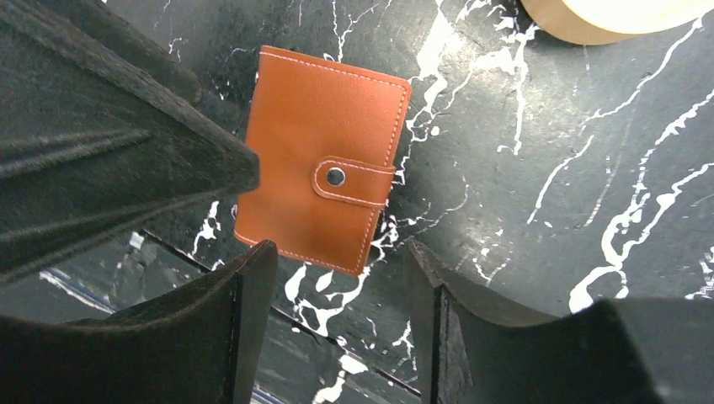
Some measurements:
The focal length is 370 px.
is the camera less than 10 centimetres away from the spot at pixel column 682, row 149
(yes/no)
No
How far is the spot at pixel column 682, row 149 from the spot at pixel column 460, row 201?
About 10.9 centimetres apart.
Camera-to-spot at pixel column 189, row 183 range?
Close to 10.2 centimetres.
